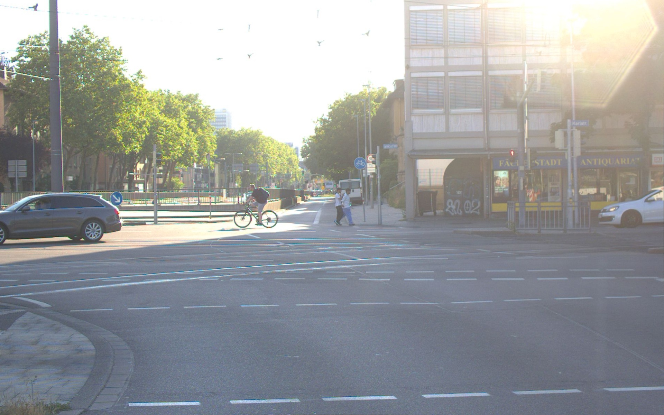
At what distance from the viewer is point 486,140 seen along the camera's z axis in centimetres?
5515

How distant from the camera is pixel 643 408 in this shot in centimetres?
814

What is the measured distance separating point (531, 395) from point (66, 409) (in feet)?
11.1

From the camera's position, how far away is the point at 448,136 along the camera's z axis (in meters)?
55.3

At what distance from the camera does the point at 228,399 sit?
845 cm

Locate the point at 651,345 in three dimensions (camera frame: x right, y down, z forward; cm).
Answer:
(309, 136, 1139)

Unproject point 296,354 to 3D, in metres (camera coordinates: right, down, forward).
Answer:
(-0.30, 1.36, 10.76)

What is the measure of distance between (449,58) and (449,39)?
0.88m

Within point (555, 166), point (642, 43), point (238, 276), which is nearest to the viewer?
point (238, 276)

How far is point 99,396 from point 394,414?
2144 mm

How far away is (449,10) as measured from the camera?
181ft

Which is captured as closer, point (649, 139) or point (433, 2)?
point (649, 139)

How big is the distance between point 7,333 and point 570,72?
45.3 metres

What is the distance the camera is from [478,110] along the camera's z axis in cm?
5510

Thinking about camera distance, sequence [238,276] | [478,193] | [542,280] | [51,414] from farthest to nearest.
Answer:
1. [478,193]
2. [238,276]
3. [542,280]
4. [51,414]

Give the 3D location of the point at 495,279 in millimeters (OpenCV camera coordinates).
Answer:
(2660, 1221, 19056)

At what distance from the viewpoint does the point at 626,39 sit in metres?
48.2

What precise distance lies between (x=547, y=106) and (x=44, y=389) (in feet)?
157

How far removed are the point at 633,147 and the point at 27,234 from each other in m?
29.0

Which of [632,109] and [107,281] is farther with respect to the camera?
[632,109]

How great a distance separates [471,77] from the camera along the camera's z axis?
2166 inches

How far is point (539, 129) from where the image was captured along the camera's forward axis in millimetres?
54792

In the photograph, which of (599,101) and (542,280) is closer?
(542,280)
